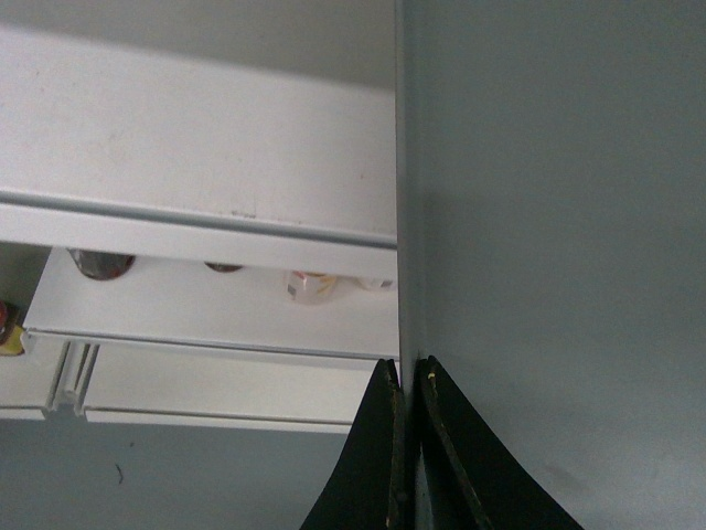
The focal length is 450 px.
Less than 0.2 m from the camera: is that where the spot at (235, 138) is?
no
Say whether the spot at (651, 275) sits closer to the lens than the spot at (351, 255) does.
yes
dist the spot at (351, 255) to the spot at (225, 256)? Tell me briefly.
Straight line: 0.079 m.
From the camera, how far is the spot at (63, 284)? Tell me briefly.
I'd estimate 0.533 m.
